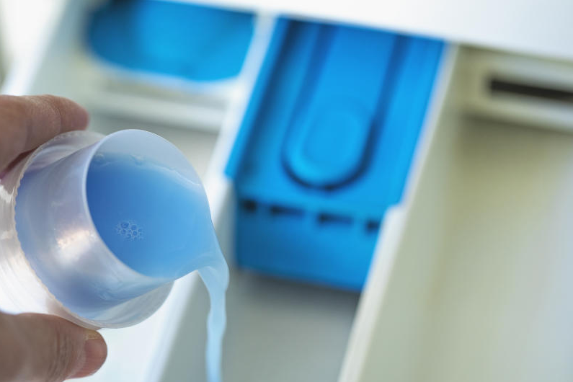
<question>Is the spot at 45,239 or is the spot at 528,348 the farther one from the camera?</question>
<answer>The spot at 528,348.</answer>
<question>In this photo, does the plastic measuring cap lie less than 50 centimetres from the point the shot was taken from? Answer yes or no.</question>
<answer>Yes.</answer>
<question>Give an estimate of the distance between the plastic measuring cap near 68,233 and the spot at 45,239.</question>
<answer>About 0.8 centimetres.</answer>
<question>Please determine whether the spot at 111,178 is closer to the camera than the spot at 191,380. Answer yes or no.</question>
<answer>Yes.</answer>
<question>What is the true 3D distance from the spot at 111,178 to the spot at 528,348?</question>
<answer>About 20.8 centimetres.</answer>
